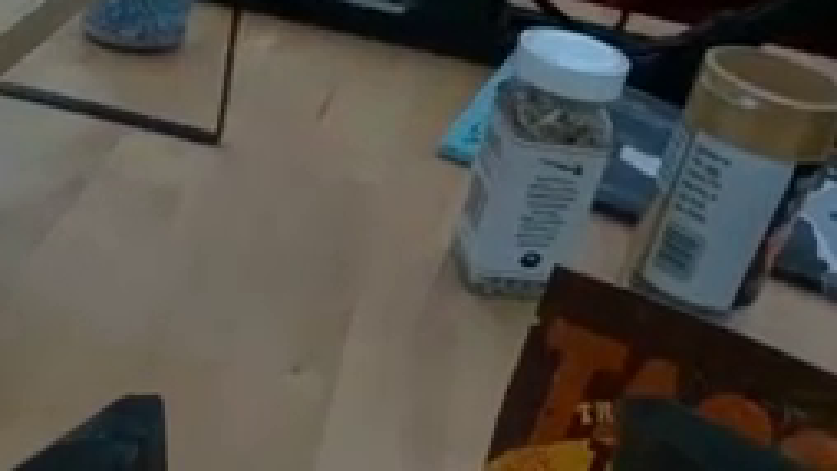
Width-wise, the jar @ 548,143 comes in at 49 mm.
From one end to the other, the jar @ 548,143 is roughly 112 mm.
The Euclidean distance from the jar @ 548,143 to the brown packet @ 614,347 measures 189 mm.
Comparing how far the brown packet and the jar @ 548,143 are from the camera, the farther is the jar.
